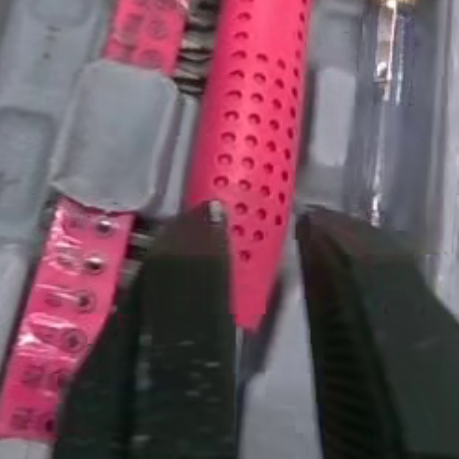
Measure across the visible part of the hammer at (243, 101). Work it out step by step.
Real size ≈ 2.2 cm
Endpoints: (203, 95), (302, 111)
Size in pixels = sqrt((302 - 203)^2 + (111 - 95)^2) = 100 px
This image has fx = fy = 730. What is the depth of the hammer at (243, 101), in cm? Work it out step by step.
Depth = focal length * real size / size in pixels = 730 * 2.2 / 100 = 16.1 cm
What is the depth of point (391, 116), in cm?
16.6
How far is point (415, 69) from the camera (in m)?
0.168
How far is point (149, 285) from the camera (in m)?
0.073
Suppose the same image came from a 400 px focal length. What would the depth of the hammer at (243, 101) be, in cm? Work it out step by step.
Depth = focal length * real size / size in pixels = 400 * 2.2 / 100 = 8.8 cm
